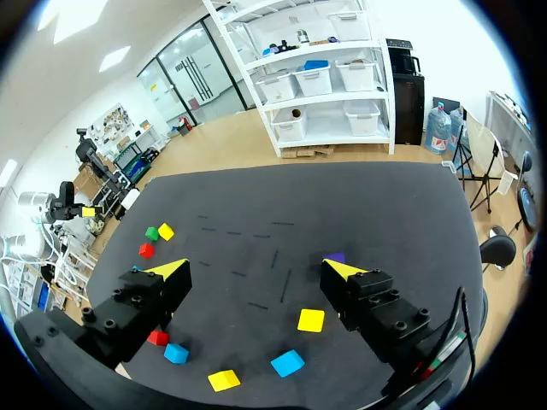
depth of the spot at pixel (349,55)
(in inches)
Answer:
Looks like 42.5 inches.
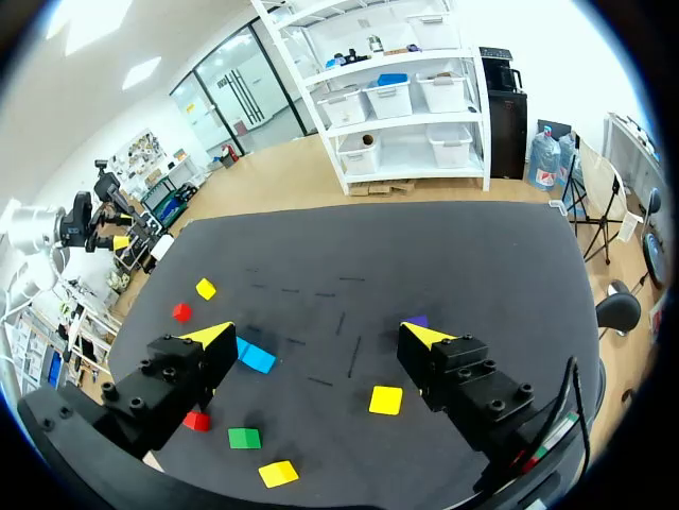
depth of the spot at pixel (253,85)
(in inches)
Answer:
Looks like 108.3 inches.
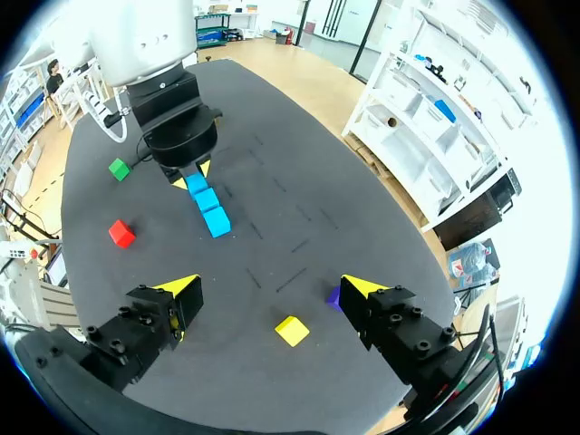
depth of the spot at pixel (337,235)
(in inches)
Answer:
Looks like 12.2 inches.
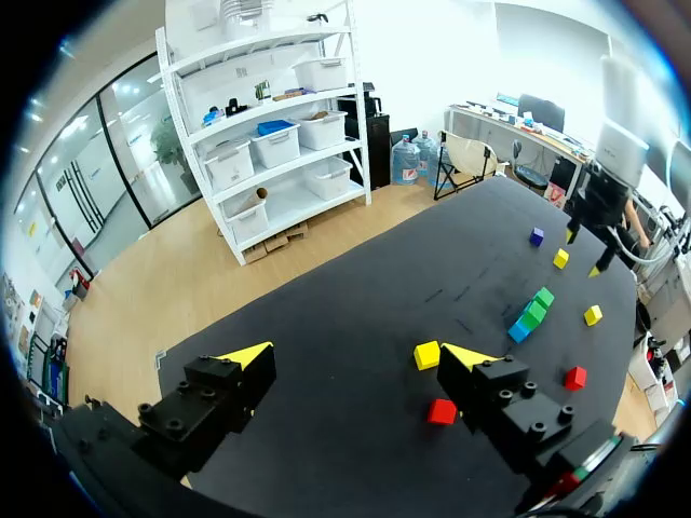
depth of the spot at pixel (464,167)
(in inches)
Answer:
Looks like 57.6 inches.
